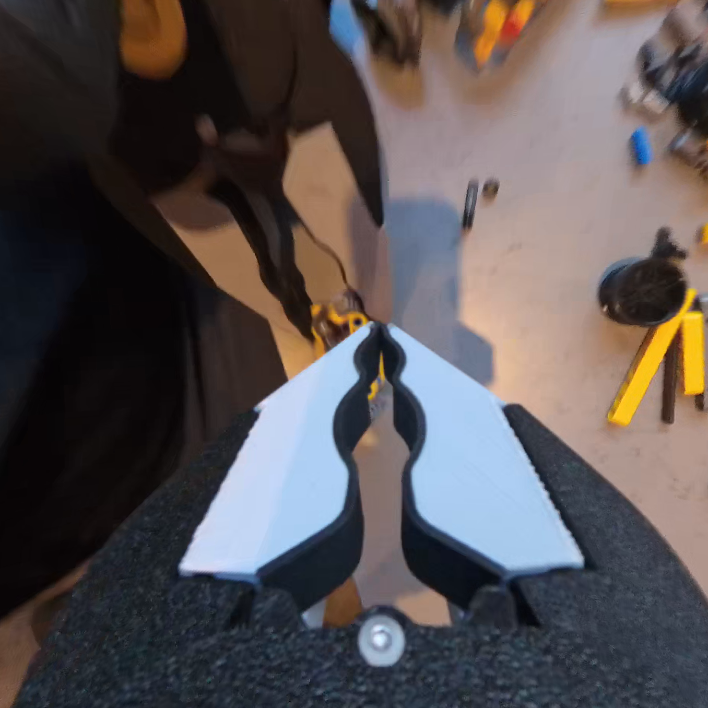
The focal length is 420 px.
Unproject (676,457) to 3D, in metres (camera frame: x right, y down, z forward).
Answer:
(0.167, 0.053, 0.200)

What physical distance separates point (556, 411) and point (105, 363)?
27.6cm

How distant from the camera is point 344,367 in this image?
0.366 ft

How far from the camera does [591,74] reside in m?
0.193

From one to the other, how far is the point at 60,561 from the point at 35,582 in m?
0.020

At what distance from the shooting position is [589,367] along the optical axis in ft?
0.675

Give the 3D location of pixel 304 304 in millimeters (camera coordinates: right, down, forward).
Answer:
(-24, -26, 225)

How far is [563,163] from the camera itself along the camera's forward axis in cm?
19.9

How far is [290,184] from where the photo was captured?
155 mm

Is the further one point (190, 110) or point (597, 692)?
point (190, 110)

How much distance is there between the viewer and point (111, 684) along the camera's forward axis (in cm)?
5.2

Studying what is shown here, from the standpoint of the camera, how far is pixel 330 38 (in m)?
0.125

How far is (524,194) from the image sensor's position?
0.204 m

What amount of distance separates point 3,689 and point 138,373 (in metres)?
1.598

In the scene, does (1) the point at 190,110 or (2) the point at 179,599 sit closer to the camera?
(2) the point at 179,599

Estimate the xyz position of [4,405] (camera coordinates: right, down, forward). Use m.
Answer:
(-0.183, 0.029, 0.239)

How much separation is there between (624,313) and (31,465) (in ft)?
1.100

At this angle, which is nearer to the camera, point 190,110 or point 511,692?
point 511,692

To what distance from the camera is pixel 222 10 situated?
11.7 cm

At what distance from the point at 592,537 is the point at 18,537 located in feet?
1.149
